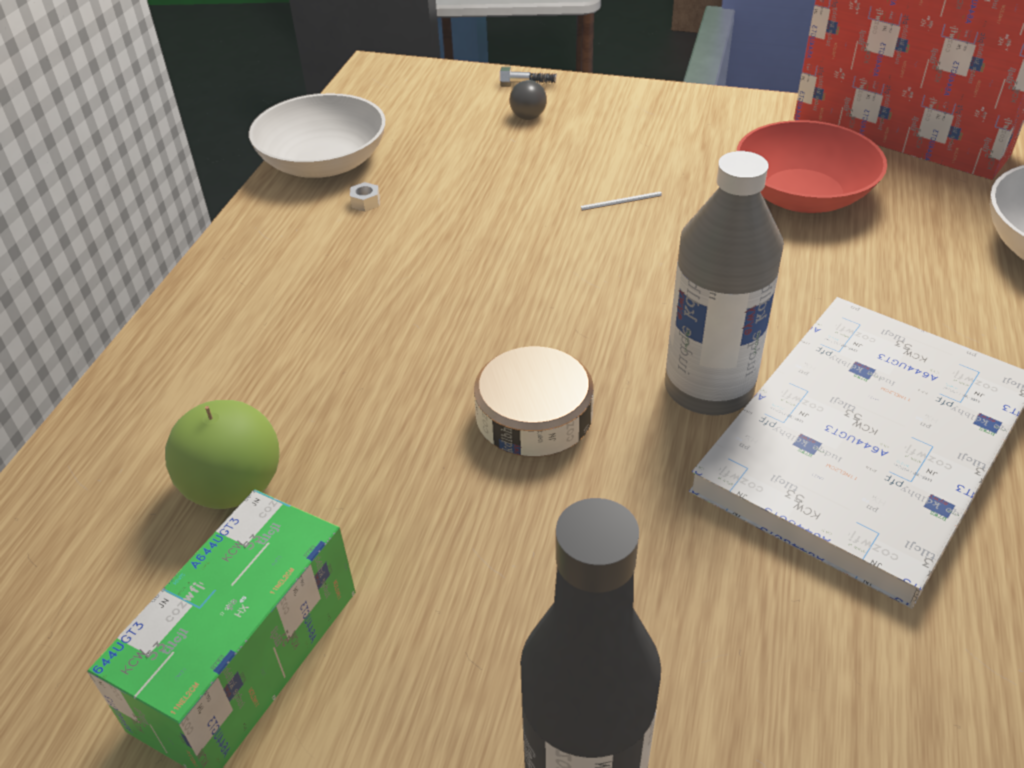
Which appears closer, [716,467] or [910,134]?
[716,467]

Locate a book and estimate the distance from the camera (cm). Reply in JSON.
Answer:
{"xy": [866, 447], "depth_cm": 65.6}

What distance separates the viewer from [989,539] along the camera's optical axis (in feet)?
2.05

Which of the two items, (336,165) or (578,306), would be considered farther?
(336,165)

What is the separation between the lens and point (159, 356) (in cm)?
77.5

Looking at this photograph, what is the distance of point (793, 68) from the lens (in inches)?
99.27

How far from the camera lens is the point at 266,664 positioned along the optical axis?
53.7 centimetres

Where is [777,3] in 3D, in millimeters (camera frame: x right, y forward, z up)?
(658, 2422, 943)

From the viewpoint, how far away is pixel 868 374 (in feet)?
2.32

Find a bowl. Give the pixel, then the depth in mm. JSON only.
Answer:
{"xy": [815, 164], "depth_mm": 936}

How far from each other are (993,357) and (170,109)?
1039 millimetres

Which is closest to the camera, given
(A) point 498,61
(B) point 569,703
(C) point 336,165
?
(B) point 569,703

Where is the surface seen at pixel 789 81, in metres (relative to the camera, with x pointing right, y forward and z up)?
(0.724, 2.548, 0.789)

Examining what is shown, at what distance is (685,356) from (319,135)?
0.51 meters

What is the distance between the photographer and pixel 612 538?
0.35 m

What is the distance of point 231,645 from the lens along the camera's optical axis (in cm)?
50.8

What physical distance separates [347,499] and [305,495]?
0.03m

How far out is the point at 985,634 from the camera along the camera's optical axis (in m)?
0.58

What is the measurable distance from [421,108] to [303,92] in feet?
6.89
